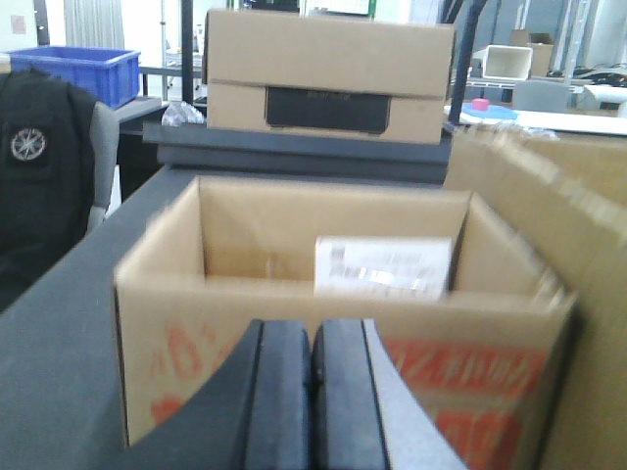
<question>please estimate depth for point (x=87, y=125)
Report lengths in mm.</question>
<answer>1072</answer>
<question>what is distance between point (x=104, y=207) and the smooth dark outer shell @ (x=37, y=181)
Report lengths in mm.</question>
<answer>146</answer>
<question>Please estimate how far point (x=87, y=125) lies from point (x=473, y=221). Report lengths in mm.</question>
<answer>957</answer>
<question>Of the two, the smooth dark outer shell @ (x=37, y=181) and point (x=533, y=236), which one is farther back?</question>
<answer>smooth dark outer shell @ (x=37, y=181)</answer>
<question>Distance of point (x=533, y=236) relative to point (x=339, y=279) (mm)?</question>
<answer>132</answer>
